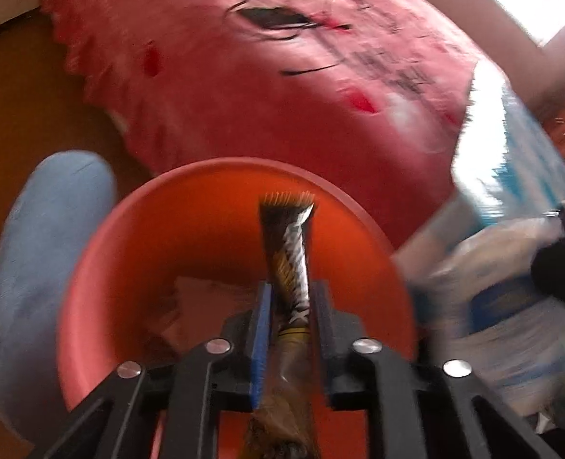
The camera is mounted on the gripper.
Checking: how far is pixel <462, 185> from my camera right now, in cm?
15.7 cm
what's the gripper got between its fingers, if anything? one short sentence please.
it has a long, thin item between its fingers that looks like a narrow dark, shiny wrapper.
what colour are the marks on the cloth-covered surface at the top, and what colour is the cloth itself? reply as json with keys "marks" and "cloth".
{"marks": ["red", "black"], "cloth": "pink"}
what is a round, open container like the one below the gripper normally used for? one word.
storage
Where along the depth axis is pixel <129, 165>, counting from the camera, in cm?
69.5 cm
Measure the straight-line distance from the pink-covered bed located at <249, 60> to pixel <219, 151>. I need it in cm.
11.7 cm
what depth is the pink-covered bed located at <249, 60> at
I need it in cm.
30.2 cm
